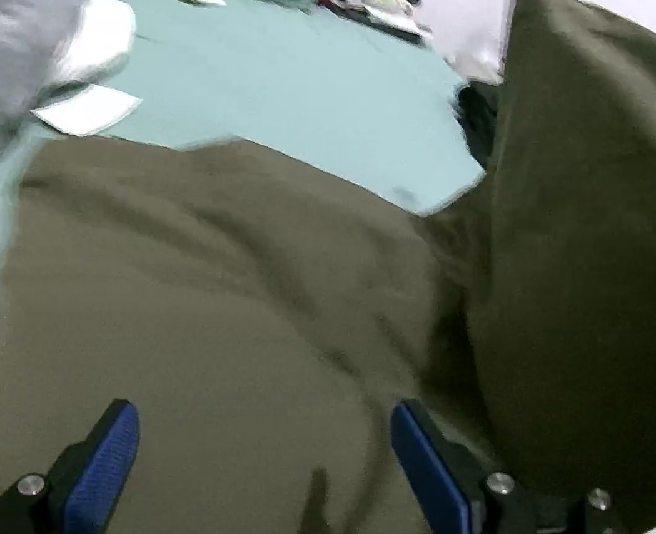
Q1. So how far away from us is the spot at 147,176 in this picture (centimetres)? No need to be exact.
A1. That's 25 centimetres.

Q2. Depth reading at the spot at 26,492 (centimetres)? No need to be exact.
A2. Roughly 5 centimetres.

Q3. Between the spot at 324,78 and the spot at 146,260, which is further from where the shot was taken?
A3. The spot at 324,78, I'd say.

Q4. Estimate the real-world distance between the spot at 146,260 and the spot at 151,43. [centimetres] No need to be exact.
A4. Close to 43 centimetres.

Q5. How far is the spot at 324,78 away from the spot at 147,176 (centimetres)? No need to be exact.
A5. About 41 centimetres apart.

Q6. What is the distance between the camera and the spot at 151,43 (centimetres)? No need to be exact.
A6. Looks like 45 centimetres.

